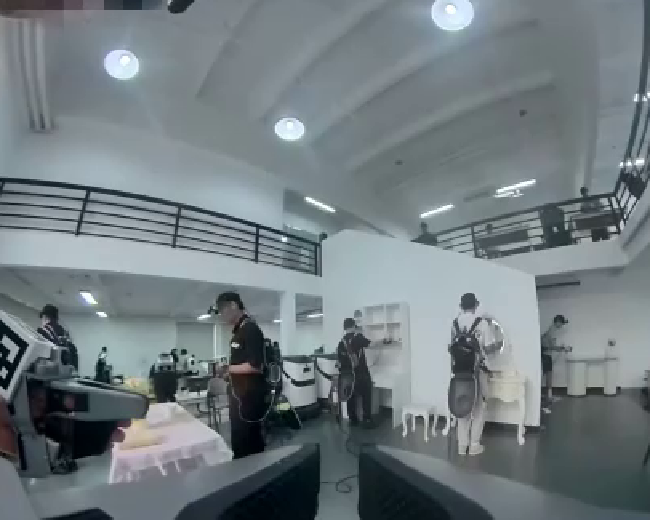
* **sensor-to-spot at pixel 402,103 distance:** 4.69 m.
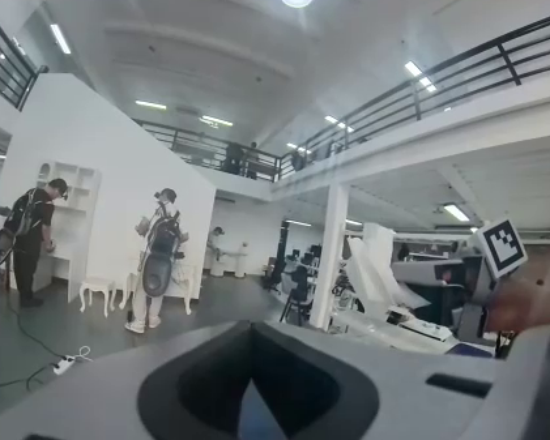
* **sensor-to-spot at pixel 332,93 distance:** 5.19 m.
